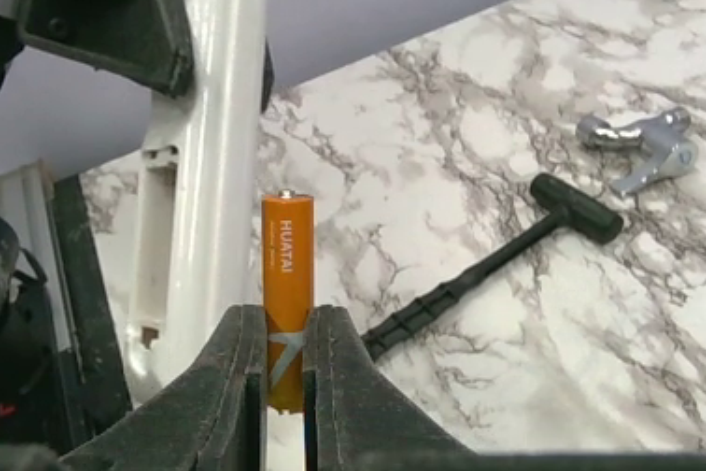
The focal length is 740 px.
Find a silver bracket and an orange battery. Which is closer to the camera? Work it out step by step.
Silver bracket: pixel (660, 135), depth ≈ 55.3 cm
Orange battery: pixel (286, 210), depth ≈ 14.0 cm
Depths: 14.0 < 55.3
Closer: orange battery
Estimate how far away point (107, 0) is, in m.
0.232
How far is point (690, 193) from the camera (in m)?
0.536
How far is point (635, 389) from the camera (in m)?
0.430
